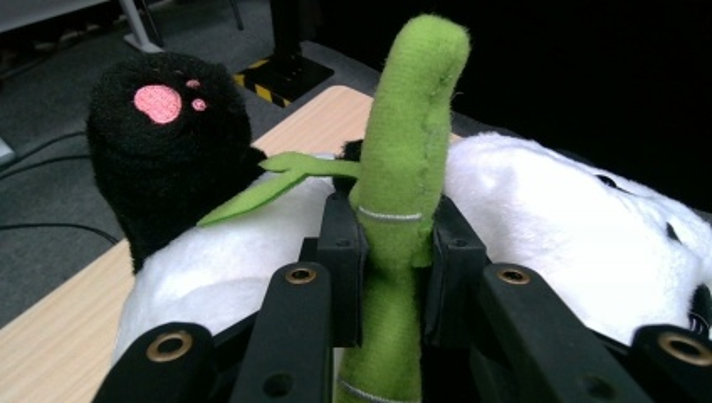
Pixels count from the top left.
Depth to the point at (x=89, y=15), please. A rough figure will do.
189 cm
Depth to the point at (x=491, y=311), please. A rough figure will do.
7 cm
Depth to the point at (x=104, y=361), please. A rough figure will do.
32 cm
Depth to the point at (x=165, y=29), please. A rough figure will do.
203 cm
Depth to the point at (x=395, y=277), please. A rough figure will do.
9 cm
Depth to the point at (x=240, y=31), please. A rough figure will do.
206 cm
